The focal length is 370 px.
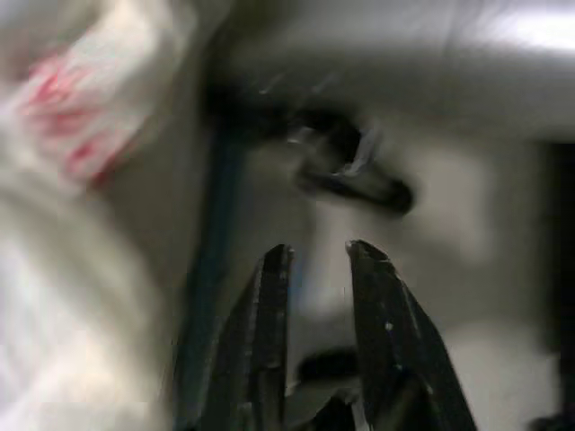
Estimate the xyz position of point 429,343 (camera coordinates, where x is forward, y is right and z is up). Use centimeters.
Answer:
(7.3, 2.8, -2.5)

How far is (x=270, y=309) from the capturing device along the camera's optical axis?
0.08 metres

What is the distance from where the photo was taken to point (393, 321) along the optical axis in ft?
0.25

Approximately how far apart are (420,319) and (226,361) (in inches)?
1.60

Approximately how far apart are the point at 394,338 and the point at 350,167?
1.026 ft

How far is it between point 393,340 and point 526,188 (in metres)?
0.83

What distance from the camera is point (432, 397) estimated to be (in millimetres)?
64

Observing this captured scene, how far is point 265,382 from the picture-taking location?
67mm

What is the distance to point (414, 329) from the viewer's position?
0.247 feet

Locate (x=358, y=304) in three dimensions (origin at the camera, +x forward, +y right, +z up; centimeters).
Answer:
(9.0, 1.7, -2.2)

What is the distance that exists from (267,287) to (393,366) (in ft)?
0.10

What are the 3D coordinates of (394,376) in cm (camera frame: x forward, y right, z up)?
(6.9, 2.0, -3.0)

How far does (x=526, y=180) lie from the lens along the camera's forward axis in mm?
747

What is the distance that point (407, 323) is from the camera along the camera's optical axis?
76 mm

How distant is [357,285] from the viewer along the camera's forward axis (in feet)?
0.31

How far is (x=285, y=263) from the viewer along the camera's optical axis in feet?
0.31
